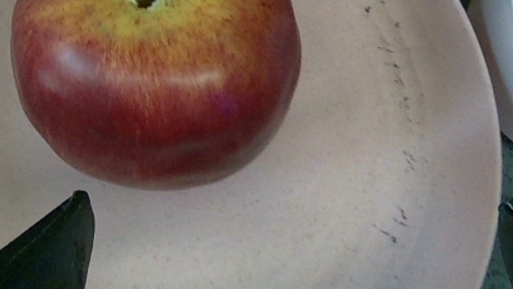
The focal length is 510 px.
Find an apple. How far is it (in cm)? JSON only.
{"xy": [155, 49], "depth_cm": 11.3}
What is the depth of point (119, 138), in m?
0.116
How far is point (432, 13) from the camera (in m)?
0.202
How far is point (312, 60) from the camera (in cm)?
20.4
